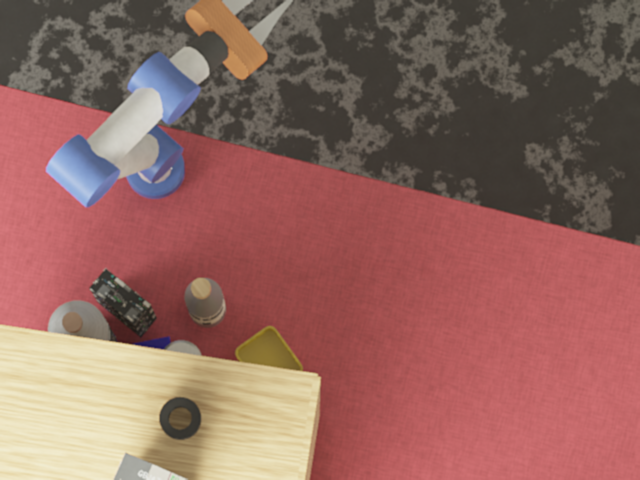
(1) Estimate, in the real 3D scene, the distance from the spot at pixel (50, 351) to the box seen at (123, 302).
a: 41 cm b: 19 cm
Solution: a
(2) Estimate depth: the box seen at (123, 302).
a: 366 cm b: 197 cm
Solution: a
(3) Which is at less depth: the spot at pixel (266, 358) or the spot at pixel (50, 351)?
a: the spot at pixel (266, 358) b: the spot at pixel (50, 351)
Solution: b
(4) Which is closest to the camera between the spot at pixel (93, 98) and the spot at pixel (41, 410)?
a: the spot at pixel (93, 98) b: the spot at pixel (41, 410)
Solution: b
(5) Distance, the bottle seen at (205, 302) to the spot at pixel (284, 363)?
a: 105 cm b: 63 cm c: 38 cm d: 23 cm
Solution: d
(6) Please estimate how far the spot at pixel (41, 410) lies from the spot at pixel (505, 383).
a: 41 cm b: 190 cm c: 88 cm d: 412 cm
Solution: c
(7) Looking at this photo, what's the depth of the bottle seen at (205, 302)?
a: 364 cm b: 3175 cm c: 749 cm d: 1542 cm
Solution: a
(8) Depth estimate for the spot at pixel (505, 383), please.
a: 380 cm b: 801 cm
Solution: a
